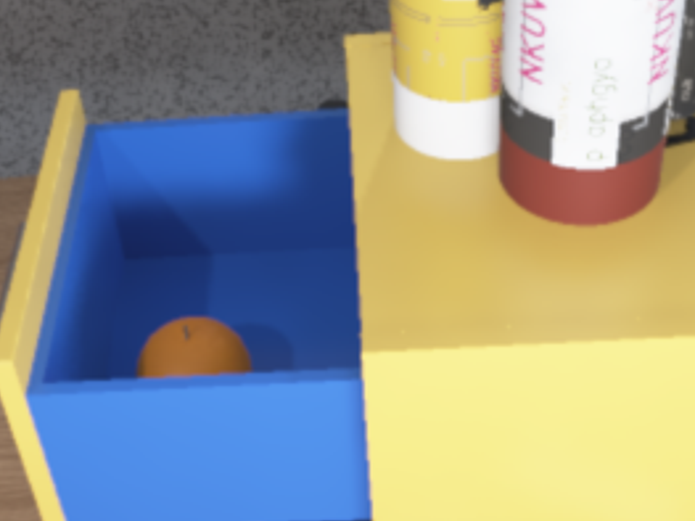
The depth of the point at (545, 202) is 65.9 centimetres.
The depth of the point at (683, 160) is 69.7 centimetres.
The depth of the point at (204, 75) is 132.2 centimetres.
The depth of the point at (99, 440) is 67.9 centimetres.
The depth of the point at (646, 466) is 67.0 centimetres.
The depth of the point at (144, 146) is 82.7 centimetres.
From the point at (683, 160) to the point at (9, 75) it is 83.0 centimetres.
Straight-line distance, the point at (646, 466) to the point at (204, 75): 78.5 centimetres.
